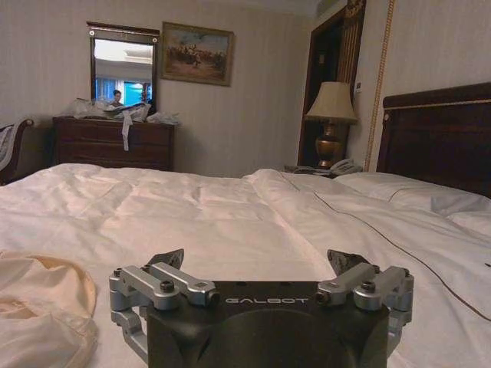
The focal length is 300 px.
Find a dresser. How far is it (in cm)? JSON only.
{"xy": [86, 141], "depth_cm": 303.9}
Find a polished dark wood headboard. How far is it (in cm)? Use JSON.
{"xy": [435, 142], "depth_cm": 169.8}
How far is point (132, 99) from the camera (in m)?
3.47
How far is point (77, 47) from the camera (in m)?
3.30
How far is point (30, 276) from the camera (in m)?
0.52
